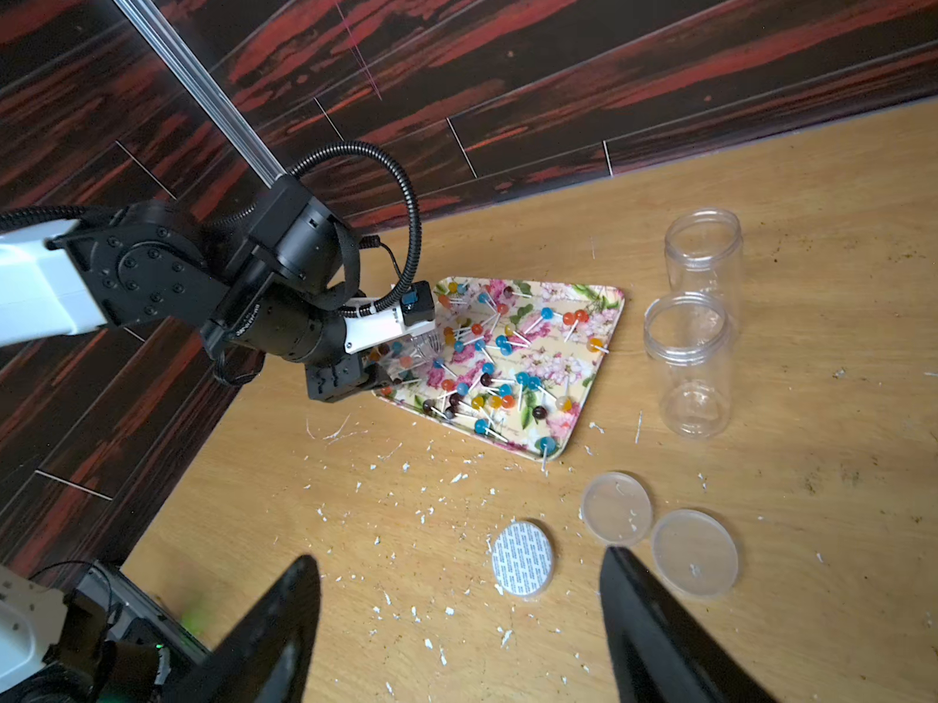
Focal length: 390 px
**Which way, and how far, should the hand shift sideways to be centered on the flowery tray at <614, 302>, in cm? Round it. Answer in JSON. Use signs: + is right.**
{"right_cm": 18}

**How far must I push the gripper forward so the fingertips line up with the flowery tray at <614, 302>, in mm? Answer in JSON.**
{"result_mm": 367}

